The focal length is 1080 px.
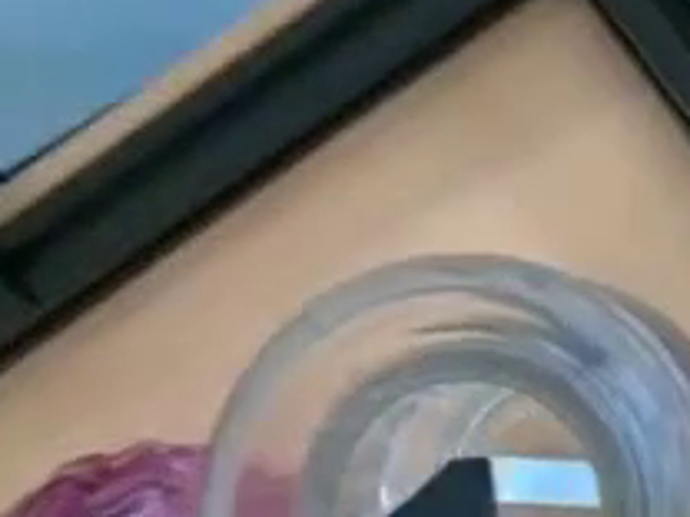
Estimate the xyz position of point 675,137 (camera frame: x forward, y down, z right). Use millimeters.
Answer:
(239, -28, 76)

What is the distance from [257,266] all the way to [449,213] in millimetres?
47

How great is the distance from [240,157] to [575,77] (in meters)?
0.079

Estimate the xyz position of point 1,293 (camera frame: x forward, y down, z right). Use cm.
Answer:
(25.9, 0.8, -7.4)

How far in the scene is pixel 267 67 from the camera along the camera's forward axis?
261mm

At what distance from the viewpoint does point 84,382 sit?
0.268 metres

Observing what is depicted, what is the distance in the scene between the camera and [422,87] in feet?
0.847

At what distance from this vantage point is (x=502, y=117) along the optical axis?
0.251 meters

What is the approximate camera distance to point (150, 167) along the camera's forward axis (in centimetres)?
26.4

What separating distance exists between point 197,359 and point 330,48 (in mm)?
79

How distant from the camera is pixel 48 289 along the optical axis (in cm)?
26.0

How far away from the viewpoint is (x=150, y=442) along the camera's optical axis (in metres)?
0.260

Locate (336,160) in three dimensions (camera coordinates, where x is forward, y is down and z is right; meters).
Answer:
(0.261, -0.023, -0.001)

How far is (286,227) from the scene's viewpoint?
0.857ft

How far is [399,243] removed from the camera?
253mm
